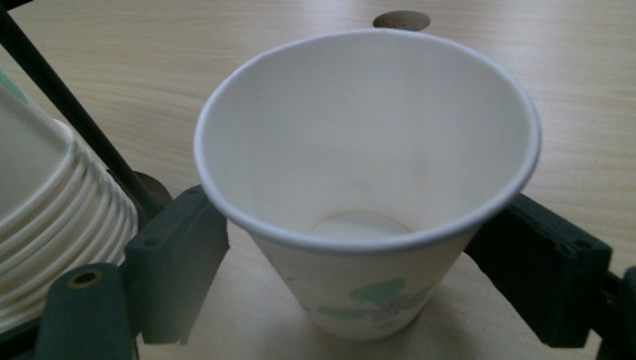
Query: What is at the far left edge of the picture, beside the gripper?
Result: It is a stack of white paper cups.
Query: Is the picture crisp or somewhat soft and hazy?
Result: The picture is somewhat soft and hazy.
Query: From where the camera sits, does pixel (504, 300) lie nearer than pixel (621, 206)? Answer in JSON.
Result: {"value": true}
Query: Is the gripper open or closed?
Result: The gripper is open, with its fingers spread apart on either side of a cup.
